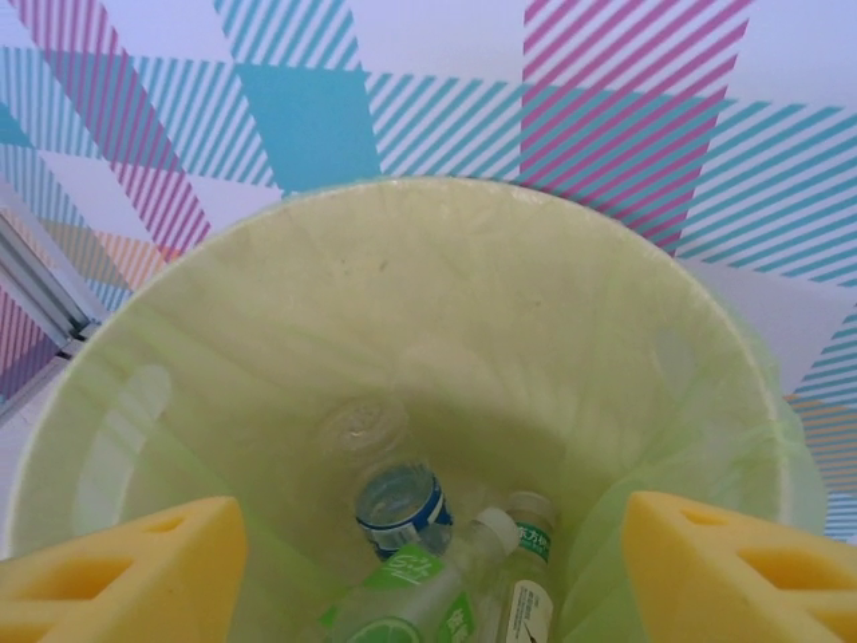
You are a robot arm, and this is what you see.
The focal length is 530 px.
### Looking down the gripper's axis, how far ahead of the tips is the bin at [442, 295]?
224 millimetres

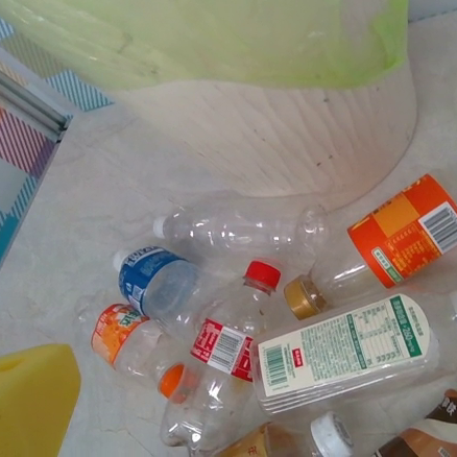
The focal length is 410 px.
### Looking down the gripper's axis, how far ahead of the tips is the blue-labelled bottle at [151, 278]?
254 millimetres

